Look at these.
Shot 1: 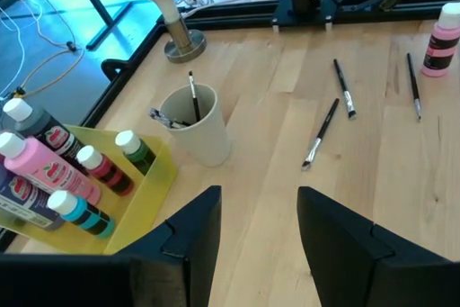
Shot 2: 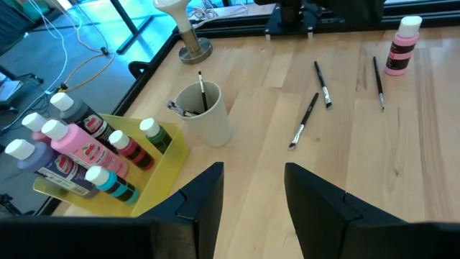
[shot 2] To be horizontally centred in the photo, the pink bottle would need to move right.
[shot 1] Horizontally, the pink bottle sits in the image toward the right.
